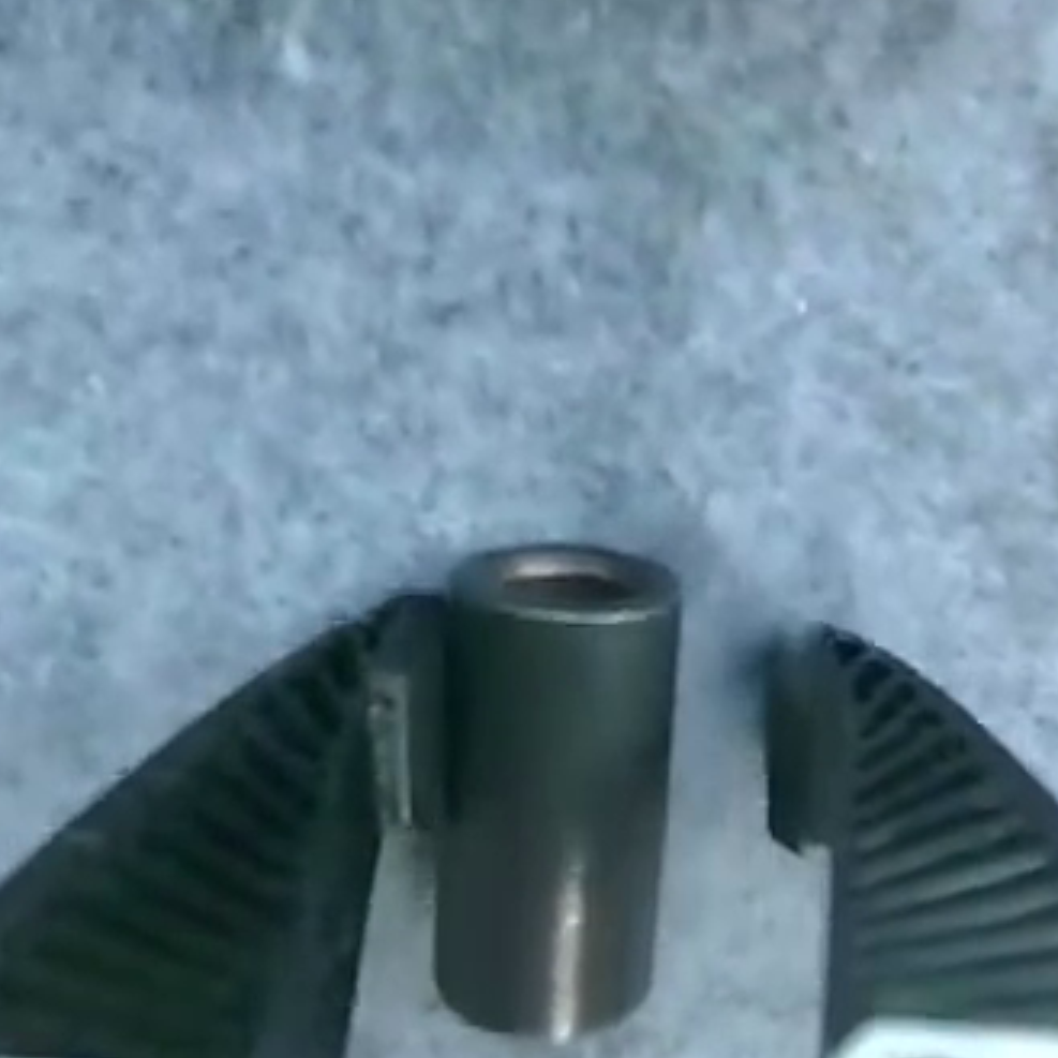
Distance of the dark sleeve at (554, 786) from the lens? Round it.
The dark sleeve at (554, 786) sits about 0.11 meters away.

